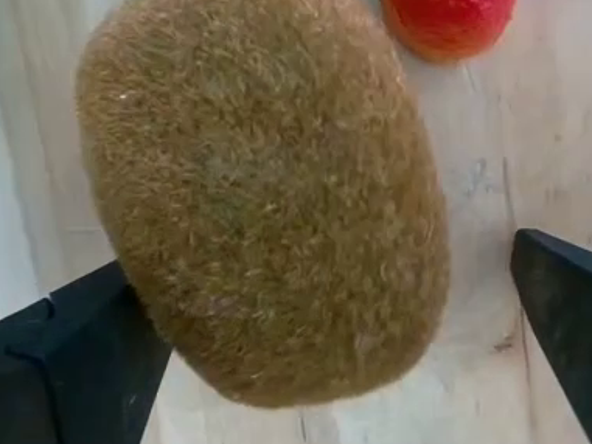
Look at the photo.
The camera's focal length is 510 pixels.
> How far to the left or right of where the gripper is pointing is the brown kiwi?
The horizontal offset in the image from the tool tip to the brown kiwi is 17 millimeters to the left.
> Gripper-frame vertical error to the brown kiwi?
For the arm to point straight at the brown kiwi, its up/down shift in the gripper's own frame is 32 millimeters up.
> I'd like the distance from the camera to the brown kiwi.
The distance from the camera to the brown kiwi is 68 millimeters.
